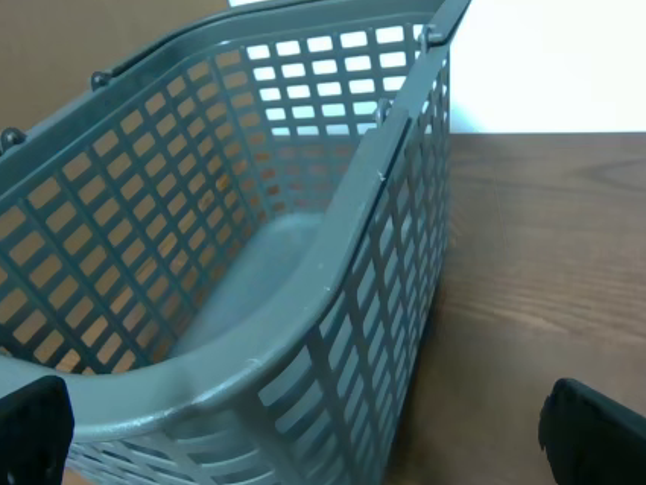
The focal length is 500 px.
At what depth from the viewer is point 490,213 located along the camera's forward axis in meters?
0.58

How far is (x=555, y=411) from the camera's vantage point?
9.3 centimetres

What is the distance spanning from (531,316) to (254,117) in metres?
0.34

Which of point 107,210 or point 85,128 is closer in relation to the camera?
point 85,128

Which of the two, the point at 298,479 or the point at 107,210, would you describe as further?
the point at 107,210

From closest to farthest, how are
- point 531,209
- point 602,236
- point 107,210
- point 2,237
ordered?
point 2,237 → point 107,210 → point 602,236 → point 531,209

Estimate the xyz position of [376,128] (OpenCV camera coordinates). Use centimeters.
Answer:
(2.3, -4.9, 21.2)

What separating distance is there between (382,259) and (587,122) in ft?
1.73

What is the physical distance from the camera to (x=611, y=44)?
1.883 ft

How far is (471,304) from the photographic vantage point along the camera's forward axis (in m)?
0.48

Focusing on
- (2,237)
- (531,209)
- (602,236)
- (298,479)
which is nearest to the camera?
(298,479)

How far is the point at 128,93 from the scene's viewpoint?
1.354 feet

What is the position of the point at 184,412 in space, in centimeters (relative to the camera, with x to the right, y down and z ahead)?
(-3.7, 4.5, 12.9)

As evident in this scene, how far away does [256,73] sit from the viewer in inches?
19.75

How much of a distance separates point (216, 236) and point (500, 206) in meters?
0.33

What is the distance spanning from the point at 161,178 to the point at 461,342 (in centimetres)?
31.2

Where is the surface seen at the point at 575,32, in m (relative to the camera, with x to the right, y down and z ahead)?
(0.296, -0.247, 0.582)

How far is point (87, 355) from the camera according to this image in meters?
0.38

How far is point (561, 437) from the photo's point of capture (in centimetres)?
9.1

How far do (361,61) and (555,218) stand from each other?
0.888 feet

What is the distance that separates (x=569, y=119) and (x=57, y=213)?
0.61m

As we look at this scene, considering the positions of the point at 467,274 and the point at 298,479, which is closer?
the point at 298,479

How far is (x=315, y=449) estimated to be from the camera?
21.4 centimetres
